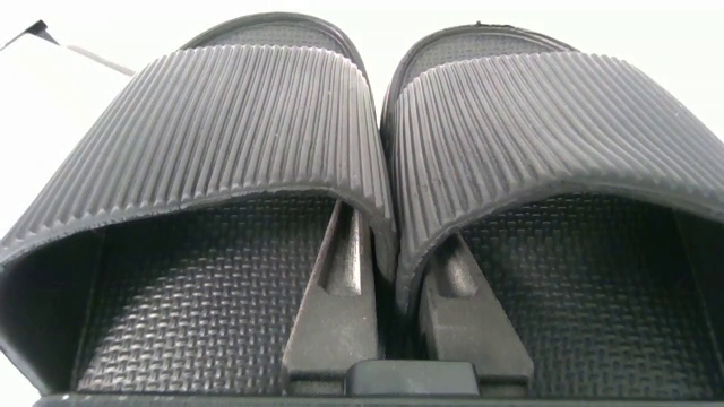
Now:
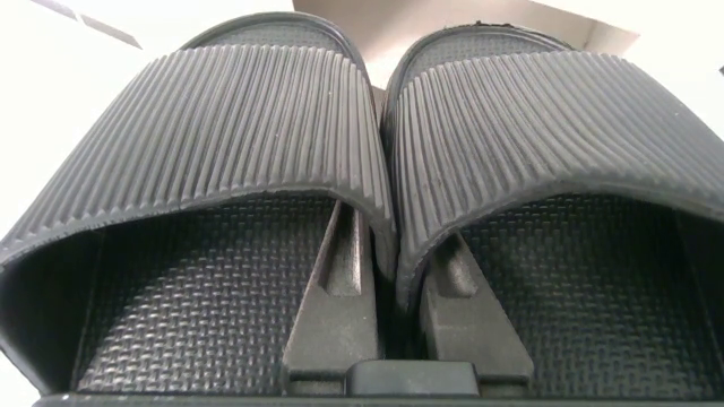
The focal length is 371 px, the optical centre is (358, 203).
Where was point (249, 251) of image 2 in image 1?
moved
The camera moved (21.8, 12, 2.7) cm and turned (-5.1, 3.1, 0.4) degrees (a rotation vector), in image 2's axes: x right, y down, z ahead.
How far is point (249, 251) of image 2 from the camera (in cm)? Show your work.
Match in image 1: it moved, so can't triangulate
Estimated depth ≈ 10.4 cm
